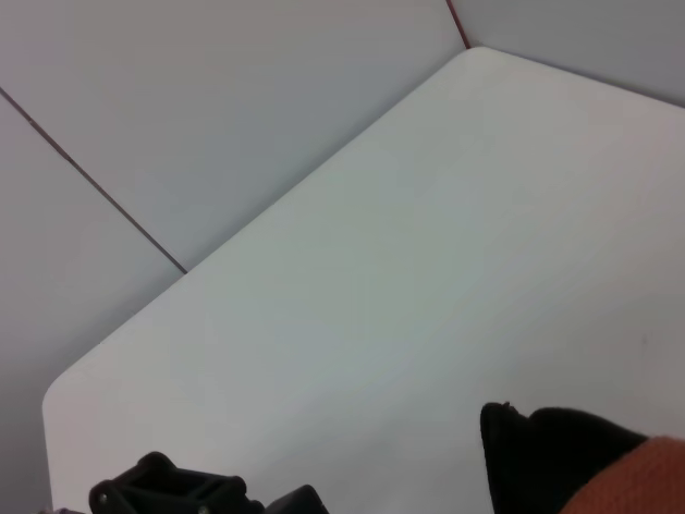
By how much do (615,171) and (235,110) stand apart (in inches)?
14.49

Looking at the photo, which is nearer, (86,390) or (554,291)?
(554,291)

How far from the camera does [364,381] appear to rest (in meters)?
0.477

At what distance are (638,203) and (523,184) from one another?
0.095 meters

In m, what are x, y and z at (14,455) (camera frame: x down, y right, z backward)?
(0.223, -0.367, -0.750)

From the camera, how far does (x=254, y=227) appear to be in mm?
692

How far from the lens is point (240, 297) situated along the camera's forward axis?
62.1cm

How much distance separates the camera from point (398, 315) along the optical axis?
0.503m

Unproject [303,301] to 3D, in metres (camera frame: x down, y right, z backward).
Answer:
(0.038, -0.034, -0.573)

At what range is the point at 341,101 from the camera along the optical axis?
0.715 metres

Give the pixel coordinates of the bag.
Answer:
(551, 452)

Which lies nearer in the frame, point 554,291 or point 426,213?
point 554,291

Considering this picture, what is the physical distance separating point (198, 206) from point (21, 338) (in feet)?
0.734

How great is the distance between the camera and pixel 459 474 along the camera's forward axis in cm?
39.3

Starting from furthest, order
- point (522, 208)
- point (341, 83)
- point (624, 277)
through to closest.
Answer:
point (341, 83), point (522, 208), point (624, 277)

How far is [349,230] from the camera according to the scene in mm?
606

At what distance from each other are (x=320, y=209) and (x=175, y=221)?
0.524 ft

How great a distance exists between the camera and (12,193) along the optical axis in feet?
2.020
